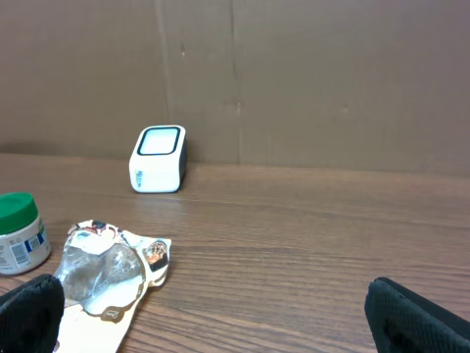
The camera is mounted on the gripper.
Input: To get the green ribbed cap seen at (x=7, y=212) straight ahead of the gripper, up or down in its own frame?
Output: down
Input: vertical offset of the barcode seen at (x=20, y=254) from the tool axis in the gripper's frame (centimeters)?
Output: down 17.3 cm
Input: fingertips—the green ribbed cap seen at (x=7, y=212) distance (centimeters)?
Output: approx. 36.7 cm
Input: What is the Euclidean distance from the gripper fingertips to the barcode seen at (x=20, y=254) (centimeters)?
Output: approx. 37.4 cm
